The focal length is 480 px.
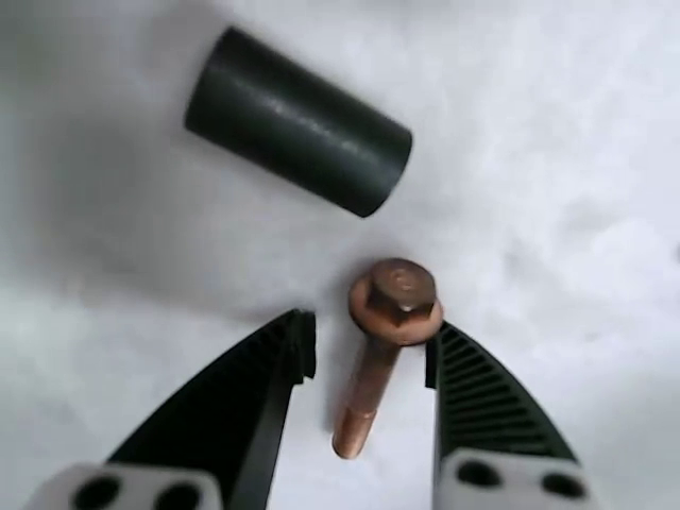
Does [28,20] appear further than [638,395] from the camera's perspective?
No

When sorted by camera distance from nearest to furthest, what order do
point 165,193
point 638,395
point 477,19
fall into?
point 477,19 < point 165,193 < point 638,395

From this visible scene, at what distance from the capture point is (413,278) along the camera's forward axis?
110 millimetres

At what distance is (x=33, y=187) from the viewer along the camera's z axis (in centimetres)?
10.1

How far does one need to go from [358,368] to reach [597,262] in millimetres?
64

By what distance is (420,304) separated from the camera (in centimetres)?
10.9

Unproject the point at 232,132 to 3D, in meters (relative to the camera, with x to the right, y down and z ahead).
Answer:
(-0.019, -0.022, 0.085)

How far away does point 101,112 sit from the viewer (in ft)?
0.300

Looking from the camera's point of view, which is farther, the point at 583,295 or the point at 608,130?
the point at 583,295

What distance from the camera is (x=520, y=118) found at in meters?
0.090

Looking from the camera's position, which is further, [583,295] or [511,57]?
[583,295]

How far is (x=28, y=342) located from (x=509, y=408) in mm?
123

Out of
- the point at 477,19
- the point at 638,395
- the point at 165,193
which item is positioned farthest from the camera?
the point at 638,395

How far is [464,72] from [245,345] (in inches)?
2.98

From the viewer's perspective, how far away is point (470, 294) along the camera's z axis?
4.58 inches

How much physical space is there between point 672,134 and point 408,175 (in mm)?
49

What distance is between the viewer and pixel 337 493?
17.7cm

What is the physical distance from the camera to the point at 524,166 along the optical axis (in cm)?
9.5

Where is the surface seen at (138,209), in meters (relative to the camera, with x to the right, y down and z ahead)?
(-0.043, -0.010, 0.104)

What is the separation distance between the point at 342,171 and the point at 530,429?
58 mm

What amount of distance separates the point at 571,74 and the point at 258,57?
0.055 m

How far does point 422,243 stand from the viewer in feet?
0.354

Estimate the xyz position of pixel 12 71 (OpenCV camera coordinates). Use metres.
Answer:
(-0.059, -0.033, 0.086)
